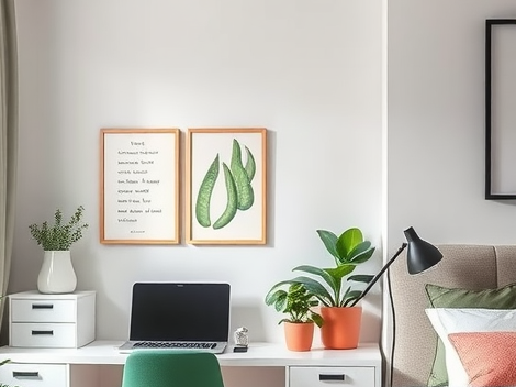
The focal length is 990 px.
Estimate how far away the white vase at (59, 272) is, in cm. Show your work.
Opposite edges: (56, 250), (56, 294)
Actual size ~ 20.7 cm
Apparent size = 294 - 250 = 44 px
Depth = focal length * actual size / apparent size = 990 * 20.7 / 44 = 465.8 cm
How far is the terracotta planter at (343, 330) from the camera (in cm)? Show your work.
Opposite edges: (341, 306), (341, 350)
Actual size ~ 19.8 cm
Apparent size = 350 - 306 = 44 px
Depth = focal length * actual size / apparent size = 990 * 19.8 / 44 = 445.5 cm
